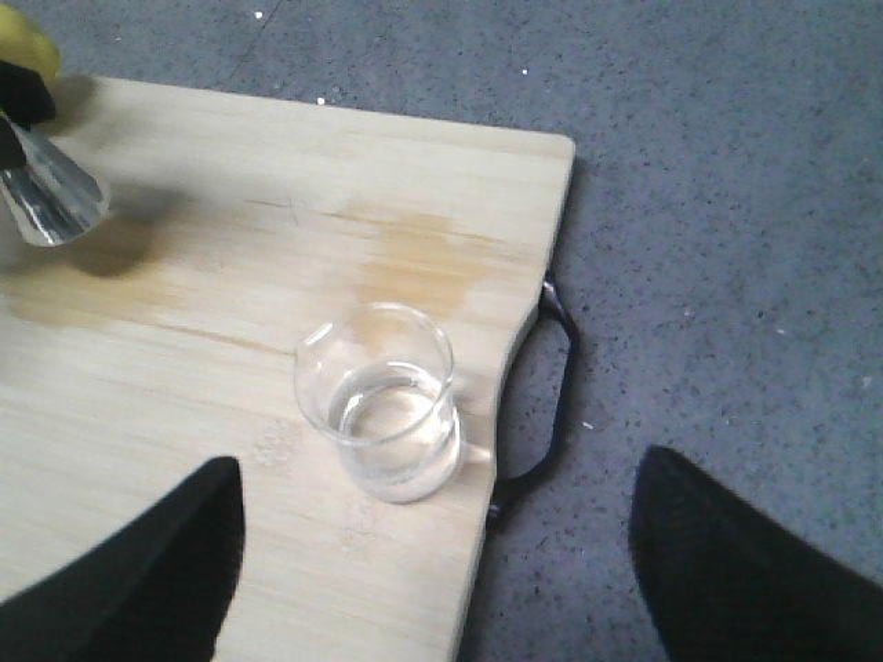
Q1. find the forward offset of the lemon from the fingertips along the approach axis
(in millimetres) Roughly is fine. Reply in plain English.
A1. The lemon is 279 mm ahead.

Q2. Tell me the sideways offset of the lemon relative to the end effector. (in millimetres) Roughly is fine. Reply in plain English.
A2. Looks like 212 mm left.

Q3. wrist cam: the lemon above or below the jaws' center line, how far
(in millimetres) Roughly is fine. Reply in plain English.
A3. Estimate: 77 mm up.

